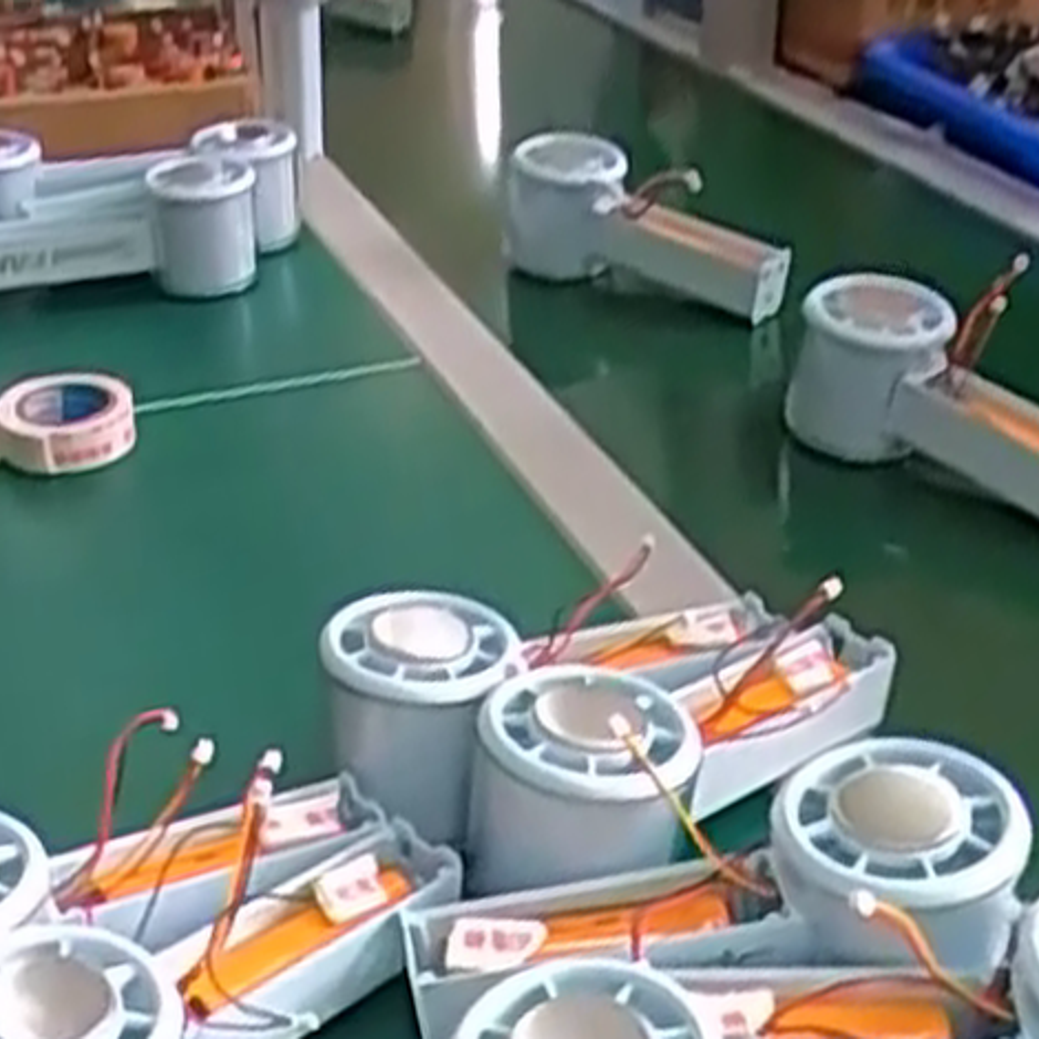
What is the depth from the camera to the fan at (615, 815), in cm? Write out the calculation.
Edges: (471, 786), (883, 716)
Real size parallel to the image plane ≈ 11.6 cm
Apparent size = √((883 − 471)² + (786 − 716)²) = 418 px
Focal length ≈ 1710 px
Depth = focal length × real size / apparent size = 1710 × 11.6 / 418 = 47.5 cm
